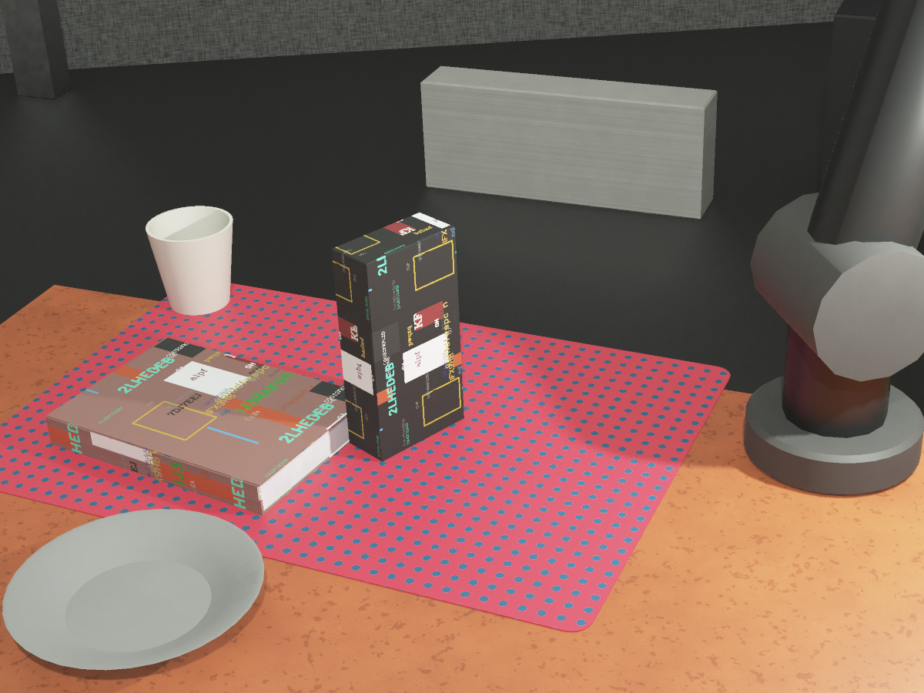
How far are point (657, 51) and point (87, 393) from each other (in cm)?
348.5

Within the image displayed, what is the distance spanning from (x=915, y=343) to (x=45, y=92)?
12.024 feet

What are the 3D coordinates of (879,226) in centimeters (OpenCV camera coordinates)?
(28.4, -8.2, 103.9)

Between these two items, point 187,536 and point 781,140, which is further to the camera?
point 781,140

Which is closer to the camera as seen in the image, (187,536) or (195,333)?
(187,536)

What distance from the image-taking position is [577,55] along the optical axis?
4.49 m

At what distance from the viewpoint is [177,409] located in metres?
1.21

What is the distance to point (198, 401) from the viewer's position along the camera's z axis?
1217 millimetres

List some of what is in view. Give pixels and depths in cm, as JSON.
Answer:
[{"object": "box", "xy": [400, 334], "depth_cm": 114.2}, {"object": "book", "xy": [207, 423], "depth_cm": 118.6}]

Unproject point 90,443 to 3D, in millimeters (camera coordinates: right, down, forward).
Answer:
(-290, 75, 1191)

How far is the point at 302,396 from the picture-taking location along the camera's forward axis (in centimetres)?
121.6

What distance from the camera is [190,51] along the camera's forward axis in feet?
15.01

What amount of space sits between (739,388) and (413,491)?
5.691 feet

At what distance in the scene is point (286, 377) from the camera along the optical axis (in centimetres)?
124.4

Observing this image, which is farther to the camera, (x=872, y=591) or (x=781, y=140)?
(x=781, y=140)

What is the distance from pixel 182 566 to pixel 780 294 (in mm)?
464

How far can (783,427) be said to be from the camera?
3.713 feet

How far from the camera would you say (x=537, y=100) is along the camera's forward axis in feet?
11.31
